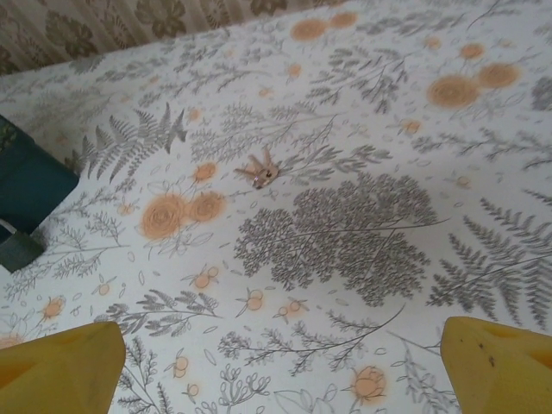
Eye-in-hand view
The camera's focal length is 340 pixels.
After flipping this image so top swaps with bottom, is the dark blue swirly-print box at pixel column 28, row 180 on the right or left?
left
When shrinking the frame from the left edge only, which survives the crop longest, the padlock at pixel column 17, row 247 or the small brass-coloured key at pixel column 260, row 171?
the small brass-coloured key
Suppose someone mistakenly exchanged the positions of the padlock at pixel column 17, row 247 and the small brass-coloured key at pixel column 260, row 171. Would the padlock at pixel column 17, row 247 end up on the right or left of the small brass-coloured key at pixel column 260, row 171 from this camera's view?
right
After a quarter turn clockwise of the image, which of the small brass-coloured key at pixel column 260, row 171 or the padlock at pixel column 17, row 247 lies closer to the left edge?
the padlock
